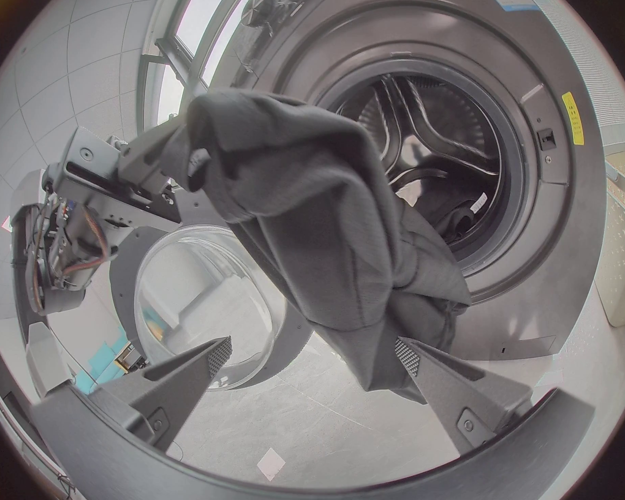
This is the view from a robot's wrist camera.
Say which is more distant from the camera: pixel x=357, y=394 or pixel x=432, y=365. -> I'd go with pixel x=357, y=394.
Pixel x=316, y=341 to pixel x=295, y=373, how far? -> The distance is about 157 mm.
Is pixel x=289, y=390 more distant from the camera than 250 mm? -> Yes
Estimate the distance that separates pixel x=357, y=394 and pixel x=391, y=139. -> About 706 mm, straight-line.
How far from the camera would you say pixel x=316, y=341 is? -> It's 690 mm away.
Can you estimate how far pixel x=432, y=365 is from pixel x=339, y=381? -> Approximately 557 mm.
